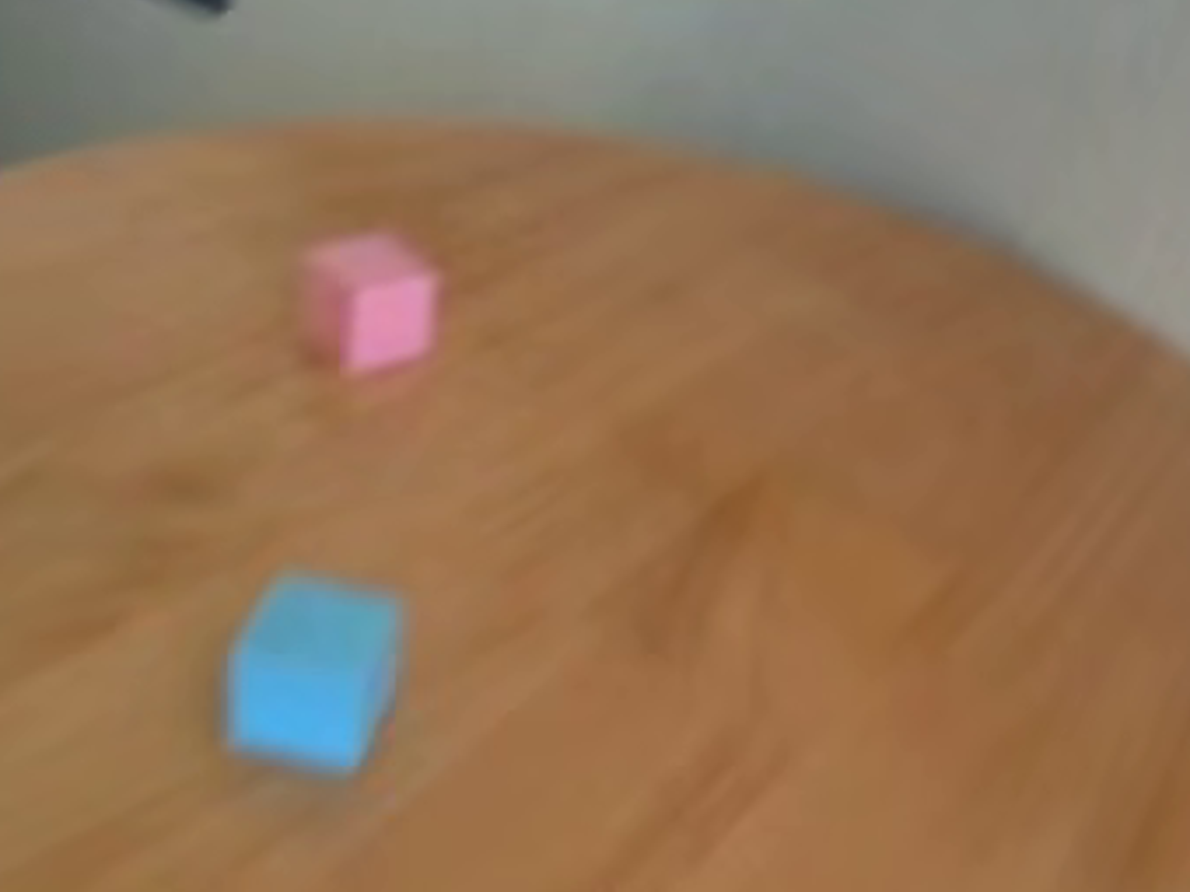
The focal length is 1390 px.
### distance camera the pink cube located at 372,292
43.7cm

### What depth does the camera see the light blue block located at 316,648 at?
31.2cm

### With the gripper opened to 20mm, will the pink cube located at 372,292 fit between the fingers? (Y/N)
N

